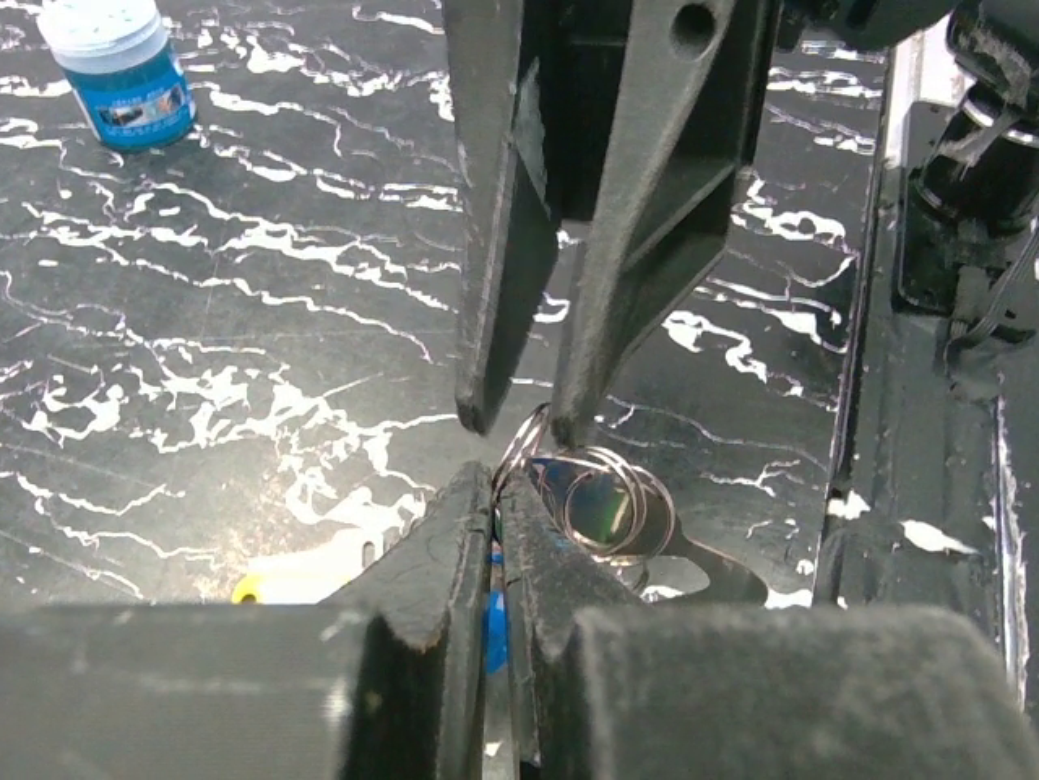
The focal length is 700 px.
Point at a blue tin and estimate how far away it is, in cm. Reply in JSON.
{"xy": [106, 36], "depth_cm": 38.6}
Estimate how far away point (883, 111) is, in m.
0.476
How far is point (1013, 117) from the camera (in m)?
0.344
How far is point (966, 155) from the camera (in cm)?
37.0
